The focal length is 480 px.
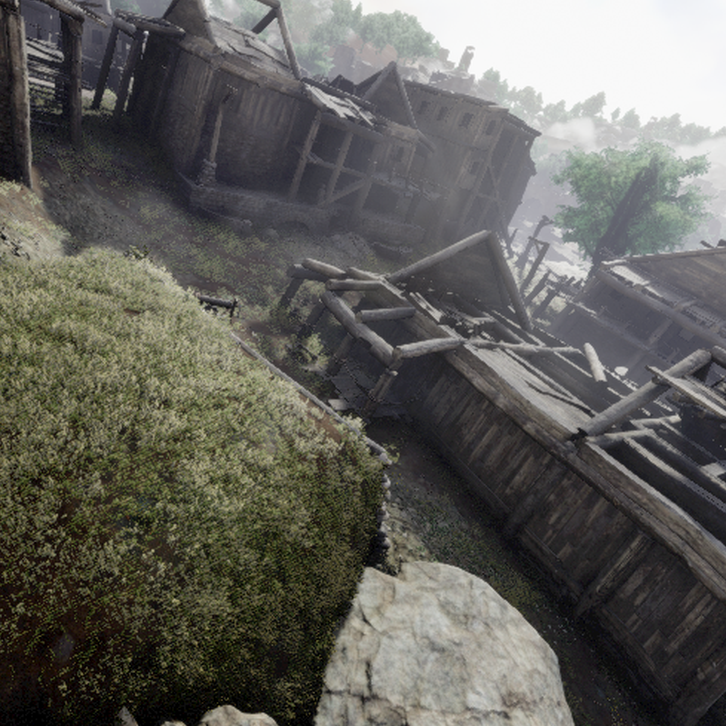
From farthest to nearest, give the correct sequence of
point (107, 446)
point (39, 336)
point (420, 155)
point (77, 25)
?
point (420, 155)
point (77, 25)
point (39, 336)
point (107, 446)

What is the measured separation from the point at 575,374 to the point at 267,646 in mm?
16211

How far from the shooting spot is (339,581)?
8.65 m

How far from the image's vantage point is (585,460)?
12725 mm

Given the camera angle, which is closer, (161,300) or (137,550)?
(137,550)

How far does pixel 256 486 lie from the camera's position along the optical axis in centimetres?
731

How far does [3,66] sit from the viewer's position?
13627 mm

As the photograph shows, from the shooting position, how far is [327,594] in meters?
8.46

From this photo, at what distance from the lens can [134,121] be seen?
28.1 meters

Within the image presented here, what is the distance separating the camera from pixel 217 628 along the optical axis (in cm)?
621

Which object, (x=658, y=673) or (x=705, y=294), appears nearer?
(x=658, y=673)

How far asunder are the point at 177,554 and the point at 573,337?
3030 cm

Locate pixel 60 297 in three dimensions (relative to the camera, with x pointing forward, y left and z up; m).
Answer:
(8.66, 5.77, 1.25)

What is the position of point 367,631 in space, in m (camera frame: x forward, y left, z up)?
(9.04, -0.05, -4.93)

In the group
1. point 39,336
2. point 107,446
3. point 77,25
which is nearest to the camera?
point 107,446

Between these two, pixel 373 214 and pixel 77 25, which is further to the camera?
pixel 373 214

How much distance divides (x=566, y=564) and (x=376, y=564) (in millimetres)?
5290

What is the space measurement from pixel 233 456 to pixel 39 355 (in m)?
3.58

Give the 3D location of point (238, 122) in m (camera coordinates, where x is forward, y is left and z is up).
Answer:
(23.62, 6.48, 12.47)

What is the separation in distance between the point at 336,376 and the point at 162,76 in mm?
21398

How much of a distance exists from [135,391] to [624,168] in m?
41.3

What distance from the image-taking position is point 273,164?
26.1 metres

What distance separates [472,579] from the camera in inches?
409
